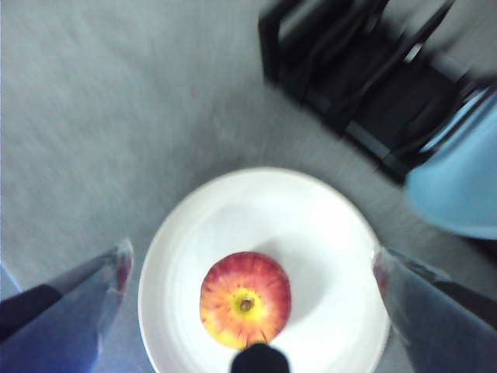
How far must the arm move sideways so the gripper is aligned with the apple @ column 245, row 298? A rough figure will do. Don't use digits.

Six millimetres to the left.

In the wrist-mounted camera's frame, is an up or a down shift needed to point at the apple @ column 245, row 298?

Down.

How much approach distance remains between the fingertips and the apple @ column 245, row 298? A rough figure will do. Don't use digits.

Seventy-six millimetres.

